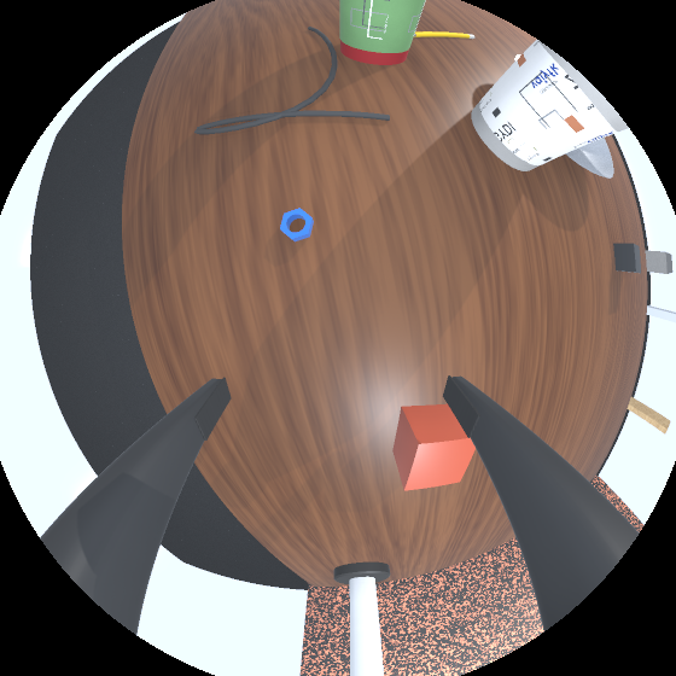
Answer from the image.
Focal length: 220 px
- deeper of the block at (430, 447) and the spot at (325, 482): spot at (325, 482)
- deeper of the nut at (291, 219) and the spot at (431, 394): spot at (431, 394)
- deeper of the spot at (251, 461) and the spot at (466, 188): spot at (251, 461)
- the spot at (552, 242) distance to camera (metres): 0.11
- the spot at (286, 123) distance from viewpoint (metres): 0.10
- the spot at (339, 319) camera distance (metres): 0.13
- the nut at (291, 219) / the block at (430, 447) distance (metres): 0.15
